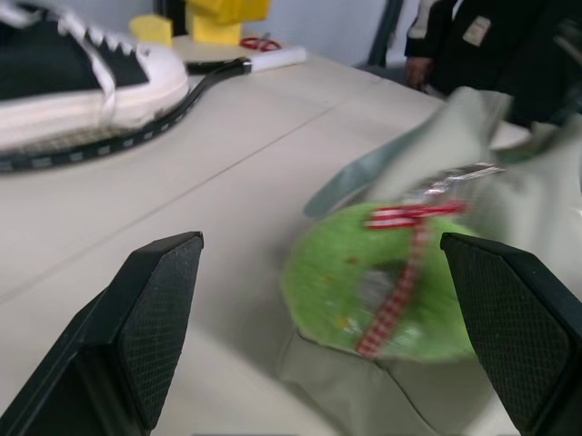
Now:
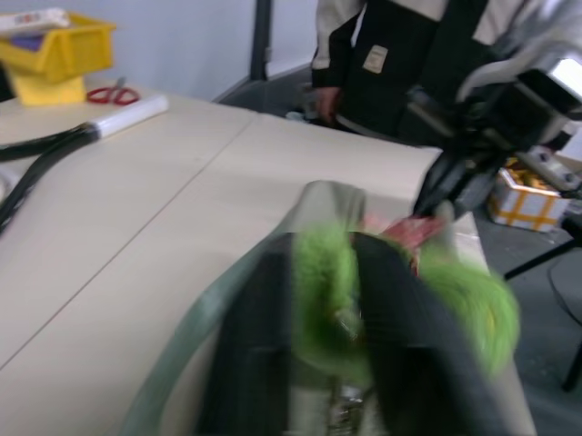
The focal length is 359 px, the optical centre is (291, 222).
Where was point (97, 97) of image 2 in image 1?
[249, 43]
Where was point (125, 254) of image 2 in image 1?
[269, 150]
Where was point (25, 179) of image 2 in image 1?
[200, 86]
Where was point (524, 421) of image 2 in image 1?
out of view
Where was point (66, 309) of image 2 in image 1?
[227, 172]
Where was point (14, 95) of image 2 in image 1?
[187, 32]
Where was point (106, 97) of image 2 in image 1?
[256, 44]
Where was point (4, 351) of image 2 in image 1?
[188, 184]
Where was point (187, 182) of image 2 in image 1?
[318, 115]
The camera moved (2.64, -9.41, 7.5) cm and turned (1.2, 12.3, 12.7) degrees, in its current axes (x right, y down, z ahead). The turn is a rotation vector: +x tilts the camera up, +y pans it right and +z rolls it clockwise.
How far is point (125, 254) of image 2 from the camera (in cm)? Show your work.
In image 1: (269, 150)
Lens distortion: small
Without the rotation = (269, 150) rotated by (-1.2, -12.3, -12.7) degrees = (175, 171)
Disparity in y = 171 - 254 = -83 px
Pixels from centre = 171 - 222 = -51 px
Depth = (focal length · move down - pixels from centre · move ahead) / disparity = (359 · (-9.41) - (-51) · 7.5) / (-83) = (-3378.19 - (-382.5)) / (-83) = -2995.69 / (-83) = 36.1 cm
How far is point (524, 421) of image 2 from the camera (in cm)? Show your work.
In image 1: out of view, so can't triangulate
Estimated depth ≈ 25.9 cm
